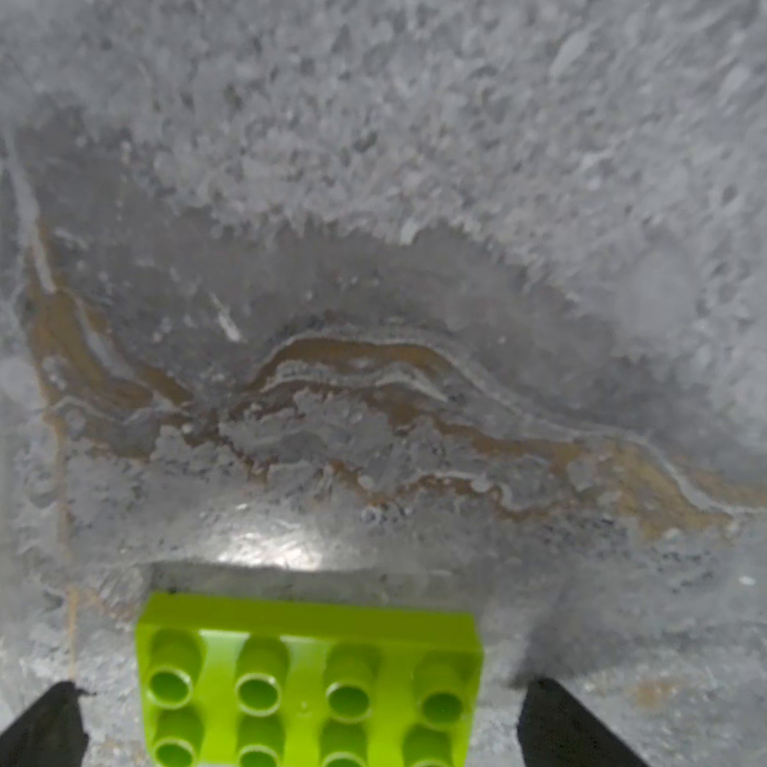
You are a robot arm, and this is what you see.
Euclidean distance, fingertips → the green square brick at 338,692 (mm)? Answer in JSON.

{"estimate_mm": 8}

